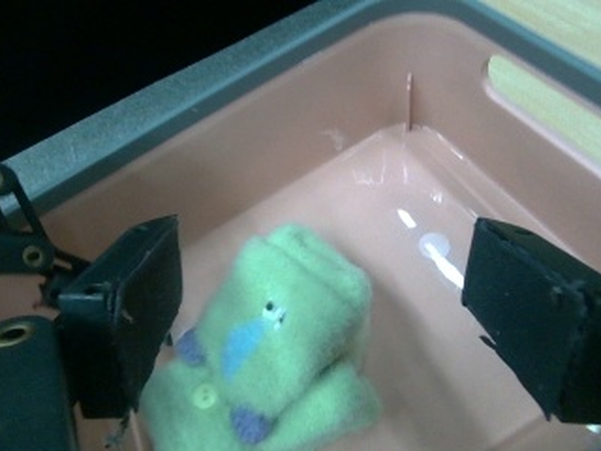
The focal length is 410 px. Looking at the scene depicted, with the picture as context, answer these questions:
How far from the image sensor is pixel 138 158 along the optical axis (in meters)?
0.199

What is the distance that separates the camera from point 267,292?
17.6 centimetres

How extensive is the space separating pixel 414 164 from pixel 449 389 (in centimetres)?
12.8

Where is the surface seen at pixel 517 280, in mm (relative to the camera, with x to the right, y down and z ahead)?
(42, 11, 81)

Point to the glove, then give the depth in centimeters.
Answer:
(280,346), 16.2 centimeters

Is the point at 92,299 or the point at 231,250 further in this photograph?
the point at 231,250

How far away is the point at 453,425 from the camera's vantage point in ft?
0.592

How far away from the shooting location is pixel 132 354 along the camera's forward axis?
2.71 inches

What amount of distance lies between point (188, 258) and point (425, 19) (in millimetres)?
184

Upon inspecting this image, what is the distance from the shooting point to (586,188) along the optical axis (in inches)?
7.08

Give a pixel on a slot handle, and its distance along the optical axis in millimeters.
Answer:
[562, 117], 182 millimeters

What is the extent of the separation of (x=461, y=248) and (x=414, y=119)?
9.1 cm

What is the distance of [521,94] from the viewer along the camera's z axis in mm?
195

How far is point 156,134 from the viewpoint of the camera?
19.6cm

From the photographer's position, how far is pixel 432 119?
249 millimetres

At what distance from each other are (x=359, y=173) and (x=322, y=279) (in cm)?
10.6

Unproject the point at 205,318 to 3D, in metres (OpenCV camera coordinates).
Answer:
(-0.043, 0.042, 0.183)

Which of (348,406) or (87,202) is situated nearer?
(348,406)

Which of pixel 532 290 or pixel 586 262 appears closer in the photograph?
pixel 532 290
